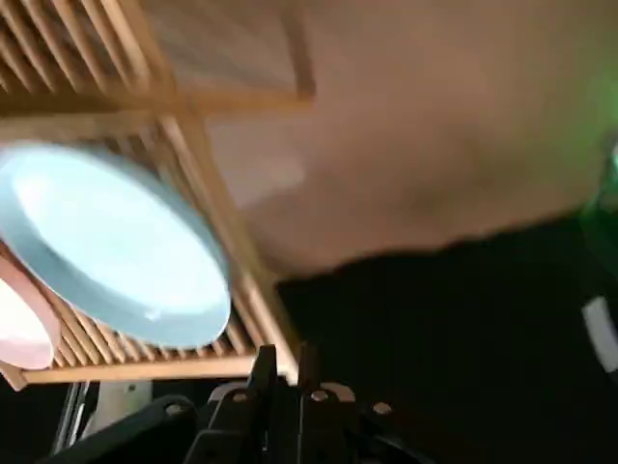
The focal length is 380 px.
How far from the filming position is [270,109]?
0.320m

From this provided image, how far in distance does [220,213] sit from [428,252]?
567 millimetres

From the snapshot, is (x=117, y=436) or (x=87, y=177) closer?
(x=117, y=436)

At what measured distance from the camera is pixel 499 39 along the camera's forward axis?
329 millimetres

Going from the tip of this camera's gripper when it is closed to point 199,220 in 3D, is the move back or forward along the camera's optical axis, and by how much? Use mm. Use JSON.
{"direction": "forward", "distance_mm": 93}

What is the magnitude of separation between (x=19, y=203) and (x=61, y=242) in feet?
0.146

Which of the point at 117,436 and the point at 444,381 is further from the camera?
the point at 444,381

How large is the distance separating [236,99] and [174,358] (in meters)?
0.246

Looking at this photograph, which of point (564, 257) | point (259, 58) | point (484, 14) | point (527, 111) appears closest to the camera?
point (484, 14)

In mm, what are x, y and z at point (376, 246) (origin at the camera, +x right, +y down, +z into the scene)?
(127, 24, 722)

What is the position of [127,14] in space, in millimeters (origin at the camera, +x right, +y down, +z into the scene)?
(-106, -128, 216)

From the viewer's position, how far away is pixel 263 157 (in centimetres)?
48.7

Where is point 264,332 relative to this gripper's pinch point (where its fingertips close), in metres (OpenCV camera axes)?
(-0.028, 0.024, 0.144)

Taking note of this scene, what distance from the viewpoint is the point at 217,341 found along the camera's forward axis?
0.322 m

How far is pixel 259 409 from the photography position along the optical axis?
0.361 feet

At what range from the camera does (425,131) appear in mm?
437

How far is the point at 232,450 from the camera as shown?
3.12 inches

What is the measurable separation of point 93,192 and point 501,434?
2.078 ft

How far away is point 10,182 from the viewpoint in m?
0.274

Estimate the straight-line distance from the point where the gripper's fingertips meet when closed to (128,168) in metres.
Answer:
0.159

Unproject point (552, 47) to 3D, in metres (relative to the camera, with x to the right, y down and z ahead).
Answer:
(0.220, -0.168, 0.336)

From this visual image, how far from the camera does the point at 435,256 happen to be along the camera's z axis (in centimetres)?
72.9

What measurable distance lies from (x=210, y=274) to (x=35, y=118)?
0.138 m

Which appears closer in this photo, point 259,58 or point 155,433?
point 155,433

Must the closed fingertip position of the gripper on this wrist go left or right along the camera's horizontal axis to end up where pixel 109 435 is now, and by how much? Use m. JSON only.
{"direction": "left", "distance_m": 0.041}

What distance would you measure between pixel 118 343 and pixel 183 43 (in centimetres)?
29.8

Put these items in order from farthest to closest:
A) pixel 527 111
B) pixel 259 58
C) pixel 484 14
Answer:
pixel 527 111 → pixel 259 58 → pixel 484 14
